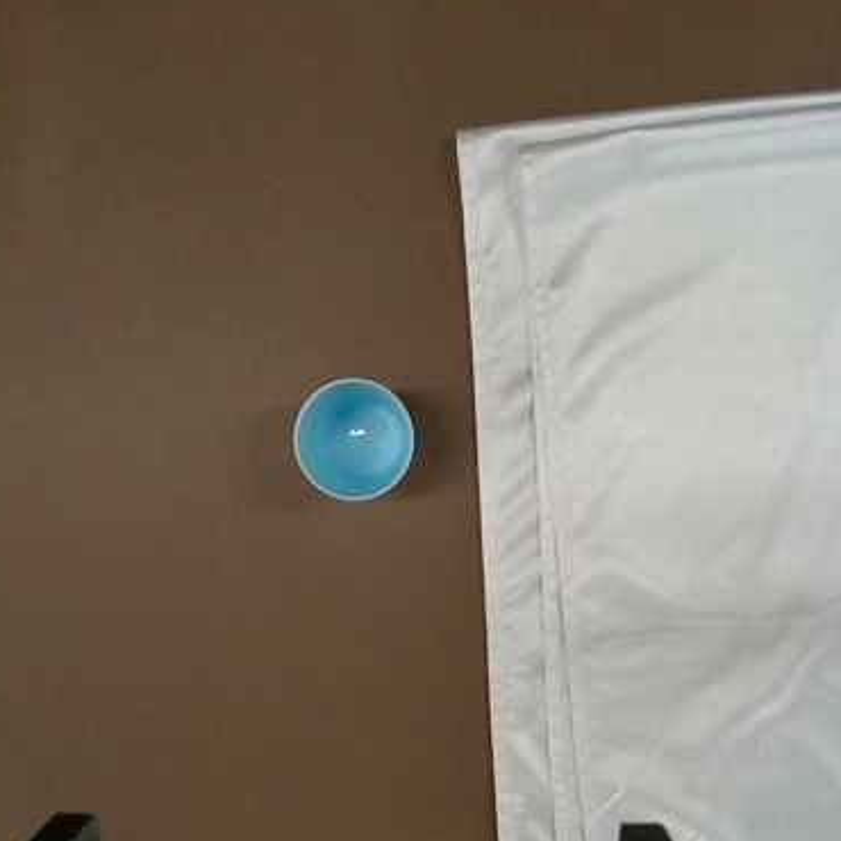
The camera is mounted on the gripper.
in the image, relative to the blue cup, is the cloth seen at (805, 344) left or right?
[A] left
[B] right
B
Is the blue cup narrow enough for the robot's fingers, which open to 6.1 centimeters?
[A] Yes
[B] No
B
